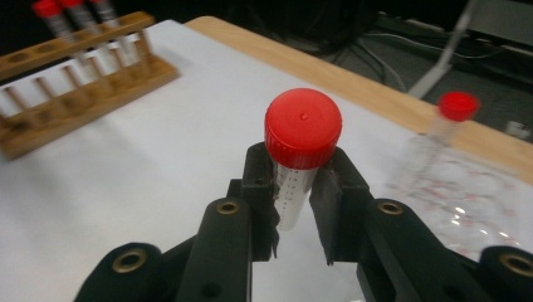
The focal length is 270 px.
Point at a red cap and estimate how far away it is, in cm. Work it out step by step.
Position in the image: (302, 117)
Endpoints: (303, 88), (303, 169)
Span in pixels = 169 − 88 = 81 px
True span ≈ 2.2 cm
Depth = focal length × true span ÷ span in pixels = 270 × 2.2 ÷ 81 = 7.3 cm
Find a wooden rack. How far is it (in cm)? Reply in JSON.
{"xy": [42, 122], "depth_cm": 34.5}
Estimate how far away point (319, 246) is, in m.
0.247
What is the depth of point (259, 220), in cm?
7.8
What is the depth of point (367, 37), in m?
1.798
